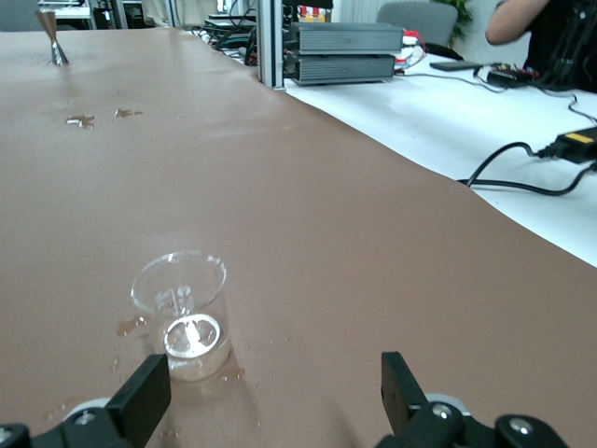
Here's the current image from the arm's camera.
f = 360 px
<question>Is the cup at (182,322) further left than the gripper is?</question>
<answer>Yes.</answer>
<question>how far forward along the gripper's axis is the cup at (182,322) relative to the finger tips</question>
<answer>71 mm.</answer>
